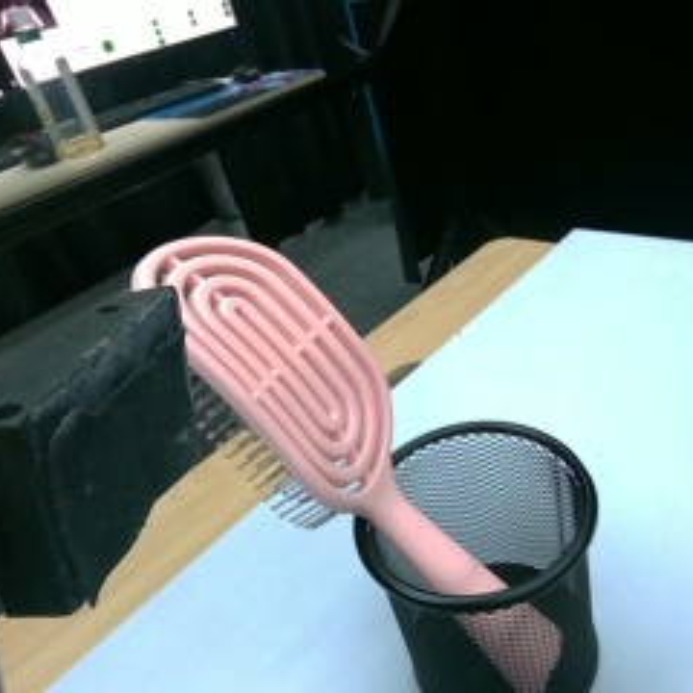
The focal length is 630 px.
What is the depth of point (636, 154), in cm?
124.5
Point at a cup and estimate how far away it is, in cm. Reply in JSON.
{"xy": [489, 474], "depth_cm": 27.7}
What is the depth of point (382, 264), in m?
2.182
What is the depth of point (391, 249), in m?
2.280
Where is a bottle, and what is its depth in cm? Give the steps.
Location: (47, 79)
Endpoints: (29, 91), (71, 71)
Size in pixels = sqrt((71 - 29)**2 + (91 - 71)**2) = 47 px
True size ~ 7.9 cm
Distance = focal length * true size / size in pixels = 630 * 7.9 / 47 = 105.9 cm
